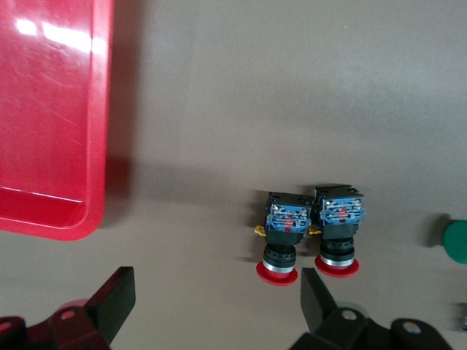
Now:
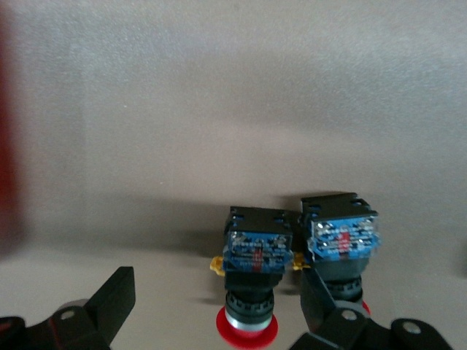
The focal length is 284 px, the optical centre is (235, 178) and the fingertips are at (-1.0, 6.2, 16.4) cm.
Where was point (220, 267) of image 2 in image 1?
[262, 231]
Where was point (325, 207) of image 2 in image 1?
[331, 192]
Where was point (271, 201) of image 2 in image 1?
[295, 189]
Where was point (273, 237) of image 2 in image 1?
[299, 209]
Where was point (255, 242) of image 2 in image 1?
[288, 211]
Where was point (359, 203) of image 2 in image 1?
[352, 191]
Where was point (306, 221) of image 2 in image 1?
[319, 200]
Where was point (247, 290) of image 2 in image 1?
[281, 244]
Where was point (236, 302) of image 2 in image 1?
[272, 253]
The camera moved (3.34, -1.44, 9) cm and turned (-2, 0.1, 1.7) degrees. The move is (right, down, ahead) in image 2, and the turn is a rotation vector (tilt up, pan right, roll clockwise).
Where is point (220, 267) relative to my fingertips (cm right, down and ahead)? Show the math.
In image 1: (262, 231)
Lens distortion: small
Corrected for the turn = (262, 231) rotated by (2, -0.1, -1.7) degrees = (263, 220)
Disparity in y = 220 - 267 = -47 px
Pixels from centre = 220 - 178 = 42 px
Depth = (focal length * move down - pixels from centre * move ahead) / disparity = (284 * (-1.44) - 42 * 9) / (-47) = (-408.96 - 378) / (-47) = -786.96 / (-47) = 16.7 cm
Right of the camera = (x - centre x) * depth / focal length = (220 - 235) * 16.7 / 284 = -0.9 cm
Down from the camera = (y - centre y) * depth / focal length = (267 - 178) * 16.7 / 284 = 5.2 cm
From the fingertips = (right, down, depth) - fingertips = (-0.9, 5.2, 16.7) - (-1.0, 6.2, 16.4) = (0.1, -1.0, 0.3) cm
If I closed now, would that point be between the fingertips? yes
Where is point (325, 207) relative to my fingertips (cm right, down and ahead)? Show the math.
In image 1: (331, 192)
Lens distortion: small
Corrected for the turn = (331, 192) rotated by (2, -0.1, -1.7) degrees = (331, 179)
Disparity in y = 179 - 207 = -28 px
Pixels from centre = 179 - 178 = 1 px
Depth = (focal length * move down - pixels from centre * move ahead) / disparity = (284 * (-1.44) - 1 * 9) / (-28) = (-408.96 - 9) / (-28) = -417.96 / (-28) = 14.9 cm
Right of the camera = (x - centre x) * depth / focal length = (325 - 235) * 14.9 / 284 = 4.7 cm
Down from the camera = (y - centre y) * depth / focal length = (207 - 178) * 14.9 / 284 = 1.5 cm
From the fingertips = (right, down, depth) - fingertips = (4.7, 1.5, 14.9) - (-1.0, 6.2, 16.4) = (5.7, -4.7, -1.5) cm
If I closed now, would that point be between the fingertips? no
